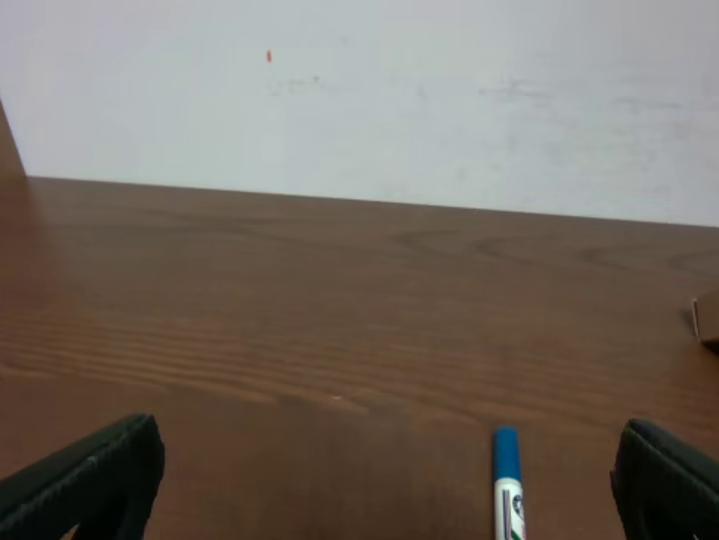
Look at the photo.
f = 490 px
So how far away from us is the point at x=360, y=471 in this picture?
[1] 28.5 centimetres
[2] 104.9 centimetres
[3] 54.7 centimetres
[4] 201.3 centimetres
1
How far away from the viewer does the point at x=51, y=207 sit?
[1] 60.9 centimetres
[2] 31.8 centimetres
1
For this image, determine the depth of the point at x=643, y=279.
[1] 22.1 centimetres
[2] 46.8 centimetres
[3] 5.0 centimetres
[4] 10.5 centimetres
2
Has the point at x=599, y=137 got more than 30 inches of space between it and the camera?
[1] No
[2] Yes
1
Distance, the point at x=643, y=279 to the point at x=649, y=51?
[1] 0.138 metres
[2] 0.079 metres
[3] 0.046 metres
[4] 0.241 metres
4
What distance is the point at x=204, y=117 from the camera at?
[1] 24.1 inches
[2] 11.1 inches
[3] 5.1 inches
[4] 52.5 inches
1
